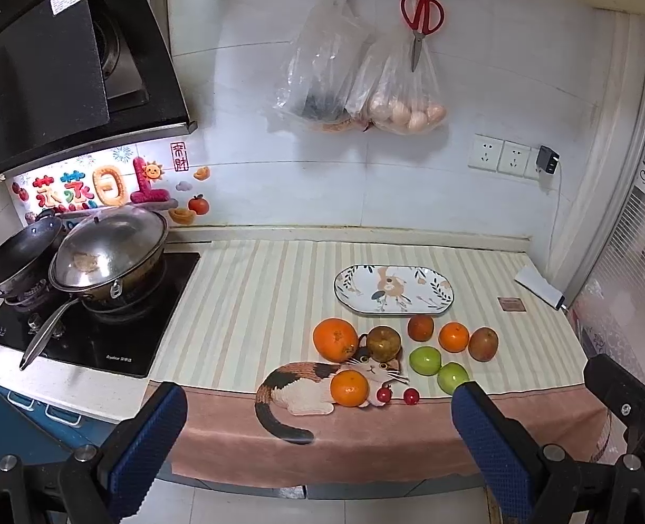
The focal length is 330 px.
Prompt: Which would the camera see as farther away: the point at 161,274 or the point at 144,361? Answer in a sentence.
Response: Of the point at 161,274 and the point at 144,361, the more distant from the viewpoint is the point at 161,274.

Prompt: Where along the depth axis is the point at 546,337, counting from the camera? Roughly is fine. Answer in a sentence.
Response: The range from the camera to the point at 546,337 is 62 cm.

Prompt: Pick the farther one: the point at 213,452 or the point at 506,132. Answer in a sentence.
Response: Between the point at 213,452 and the point at 506,132, the one lying at greater depth is the point at 506,132.

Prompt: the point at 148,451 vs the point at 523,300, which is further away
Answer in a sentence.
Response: Of the point at 148,451 and the point at 523,300, the one sitting further away is the point at 523,300.

